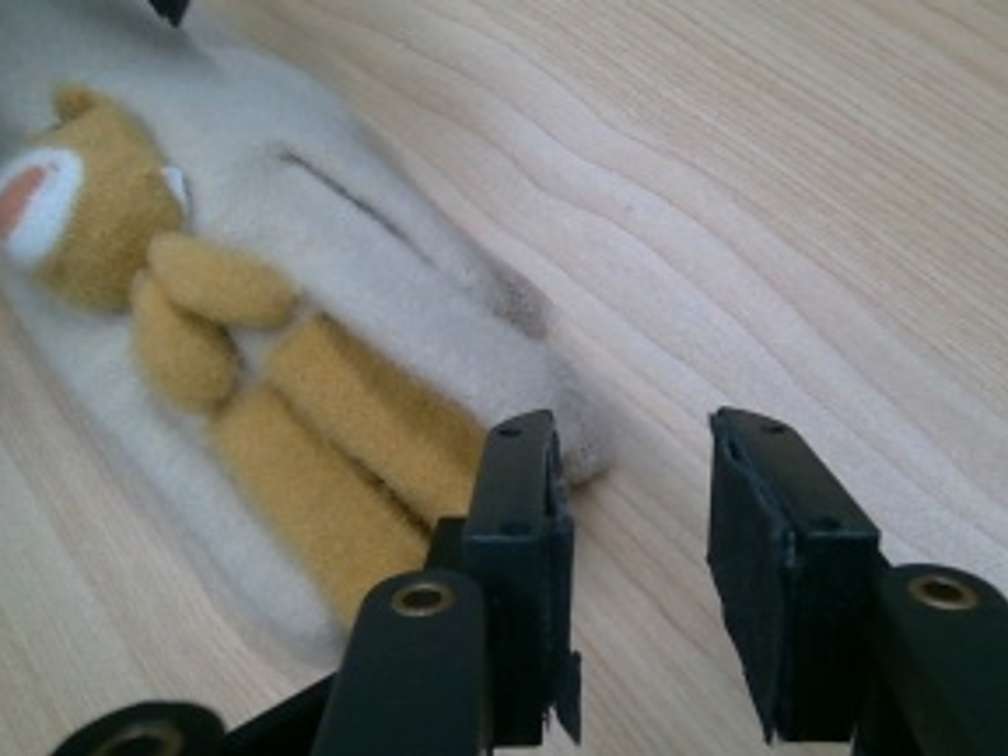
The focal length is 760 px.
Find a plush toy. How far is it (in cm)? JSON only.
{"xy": [295, 341], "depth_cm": 15.1}
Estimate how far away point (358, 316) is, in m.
0.15
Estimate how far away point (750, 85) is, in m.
0.21
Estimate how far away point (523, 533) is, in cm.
7.5
